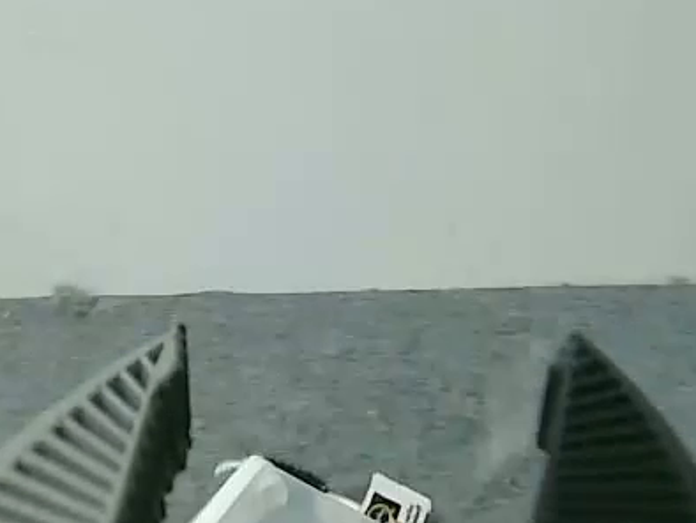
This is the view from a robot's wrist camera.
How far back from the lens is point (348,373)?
Point (348,373) sits about 44.9 cm away.
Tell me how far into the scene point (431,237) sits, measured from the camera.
Roughly 53.3 cm from the viewpoint.
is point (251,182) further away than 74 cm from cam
No
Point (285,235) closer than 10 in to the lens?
No
